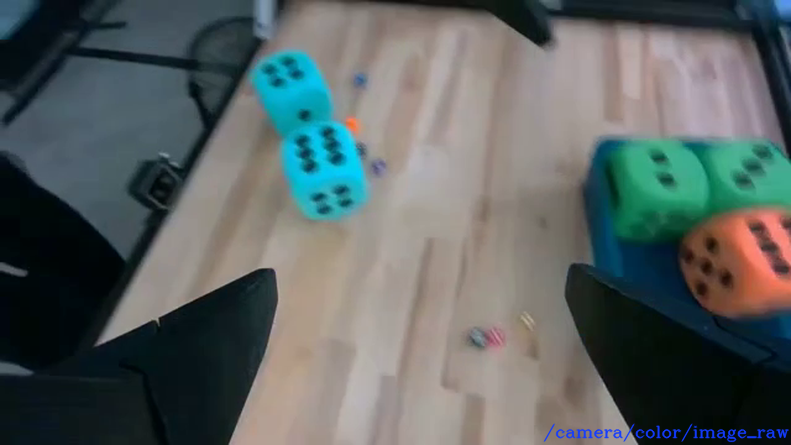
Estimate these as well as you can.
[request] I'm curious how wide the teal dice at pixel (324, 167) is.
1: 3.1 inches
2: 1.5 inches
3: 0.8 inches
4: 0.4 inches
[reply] 1
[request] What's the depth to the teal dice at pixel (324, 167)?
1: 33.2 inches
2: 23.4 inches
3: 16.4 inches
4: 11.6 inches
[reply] 3
